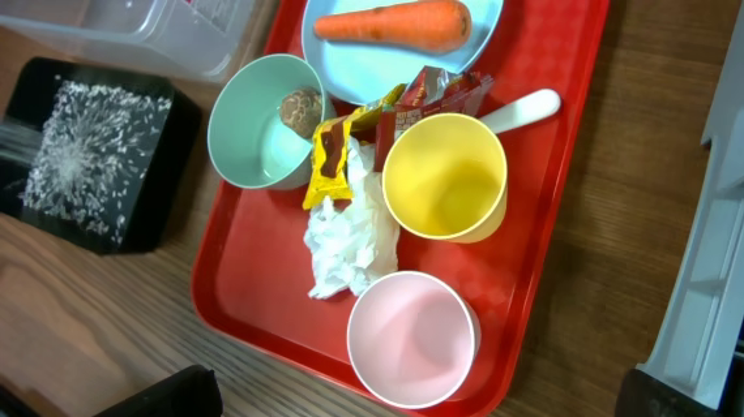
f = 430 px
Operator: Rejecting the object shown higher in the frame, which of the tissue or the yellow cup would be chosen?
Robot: the tissue
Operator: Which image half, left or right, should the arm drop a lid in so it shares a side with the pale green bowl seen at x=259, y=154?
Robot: left
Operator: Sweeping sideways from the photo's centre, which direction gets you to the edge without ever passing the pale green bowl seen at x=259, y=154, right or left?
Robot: right
